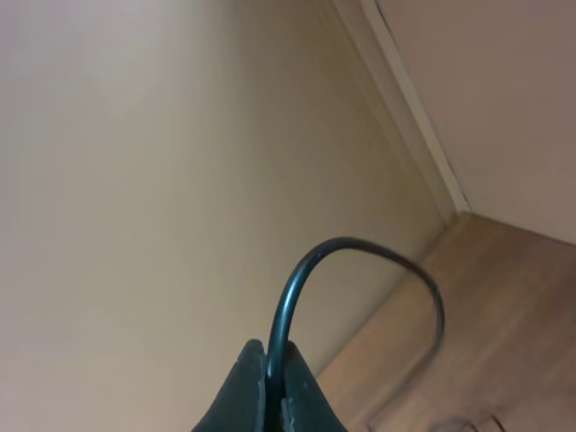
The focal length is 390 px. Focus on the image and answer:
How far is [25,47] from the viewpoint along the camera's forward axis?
0.374 metres

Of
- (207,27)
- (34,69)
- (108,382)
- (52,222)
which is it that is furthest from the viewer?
(108,382)

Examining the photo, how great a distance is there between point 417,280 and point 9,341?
62.1 centimetres

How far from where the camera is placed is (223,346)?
1.925 feet

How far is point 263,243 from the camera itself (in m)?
0.571

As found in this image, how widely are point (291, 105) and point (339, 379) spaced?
1.496ft

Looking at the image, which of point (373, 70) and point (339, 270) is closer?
point (373, 70)

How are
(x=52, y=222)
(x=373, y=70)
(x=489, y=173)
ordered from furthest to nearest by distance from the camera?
(x=489, y=173) → (x=373, y=70) → (x=52, y=222)

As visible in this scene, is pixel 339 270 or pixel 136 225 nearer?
pixel 136 225

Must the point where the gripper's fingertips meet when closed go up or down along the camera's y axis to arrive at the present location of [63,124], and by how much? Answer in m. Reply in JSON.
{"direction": "up", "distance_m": 0.134}

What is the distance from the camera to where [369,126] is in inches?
23.84

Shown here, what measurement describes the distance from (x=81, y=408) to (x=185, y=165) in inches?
13.78

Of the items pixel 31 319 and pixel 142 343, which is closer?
pixel 31 319

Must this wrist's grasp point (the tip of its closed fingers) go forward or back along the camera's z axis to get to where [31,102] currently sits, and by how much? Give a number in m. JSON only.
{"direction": "forward", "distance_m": 0.293}

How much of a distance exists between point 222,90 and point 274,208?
0.583ft

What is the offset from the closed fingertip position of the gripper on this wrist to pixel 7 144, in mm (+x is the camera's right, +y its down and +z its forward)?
(-285, -108, 291)

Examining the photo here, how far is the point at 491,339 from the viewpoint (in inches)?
22.54

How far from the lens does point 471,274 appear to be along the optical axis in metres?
0.660

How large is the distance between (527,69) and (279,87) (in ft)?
0.965

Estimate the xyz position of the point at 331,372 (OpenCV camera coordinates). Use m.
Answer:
(0.076, 0.272, 0.680)

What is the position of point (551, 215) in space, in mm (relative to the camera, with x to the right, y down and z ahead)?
(390, -1, 588)

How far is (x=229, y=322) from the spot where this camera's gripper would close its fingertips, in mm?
508

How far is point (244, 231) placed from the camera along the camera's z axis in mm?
550

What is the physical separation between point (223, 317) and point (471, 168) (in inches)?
18.18

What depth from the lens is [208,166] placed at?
0.501 m

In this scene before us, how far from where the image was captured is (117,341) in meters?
0.501

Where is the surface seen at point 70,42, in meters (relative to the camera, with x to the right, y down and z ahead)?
(-0.227, -0.181, 0.392)
